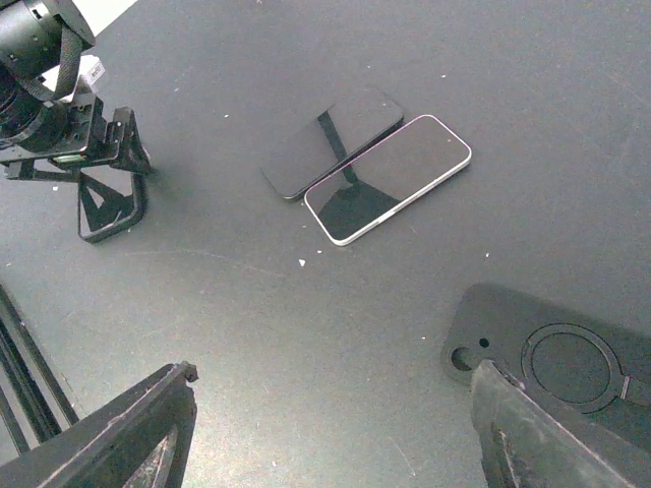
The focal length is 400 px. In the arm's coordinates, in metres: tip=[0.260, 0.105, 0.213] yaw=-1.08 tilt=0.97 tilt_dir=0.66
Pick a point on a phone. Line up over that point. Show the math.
Phone: at (423, 153)
Spot straight below the gripper: (402, 434)
Gap right in the image ≈ 0.040 m
Gap up in the image ≈ 0.232 m
Image right, in the arm's axes = (cos(yaw), sin(yaw)) = (cos(-1.08), sin(-1.08)) = (0.471, -0.882)
Image up, in the arm's axes = (-sin(yaw), cos(yaw)) = (0.882, 0.471)
Move = gap right × image right + gap up × image up = 0.040 × (0.471, -0.882) + 0.232 × (0.882, 0.471) = (0.223, 0.074) m
New position = tip + move = (0.260, 0.105) + (0.223, 0.074) = (0.483, 0.179) m
Length of the move = √(0.223² + 0.074²) = 0.235 m
Lined up before moving (within 0.02 m)? 0.235 ≥ 0.02, so no
